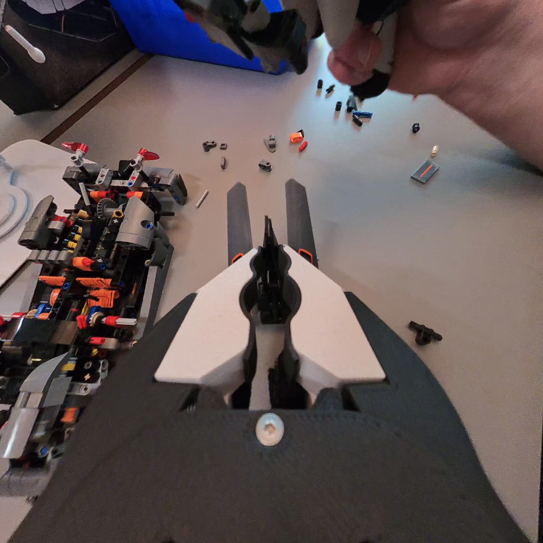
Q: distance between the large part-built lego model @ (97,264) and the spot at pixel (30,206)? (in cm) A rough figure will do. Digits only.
17
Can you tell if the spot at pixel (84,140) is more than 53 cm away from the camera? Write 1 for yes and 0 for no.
0
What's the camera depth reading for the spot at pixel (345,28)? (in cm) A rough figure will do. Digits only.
13
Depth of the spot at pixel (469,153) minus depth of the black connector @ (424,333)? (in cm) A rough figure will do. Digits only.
8
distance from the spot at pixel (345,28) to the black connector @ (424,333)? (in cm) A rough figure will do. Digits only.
21
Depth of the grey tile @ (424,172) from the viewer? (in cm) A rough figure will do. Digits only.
25
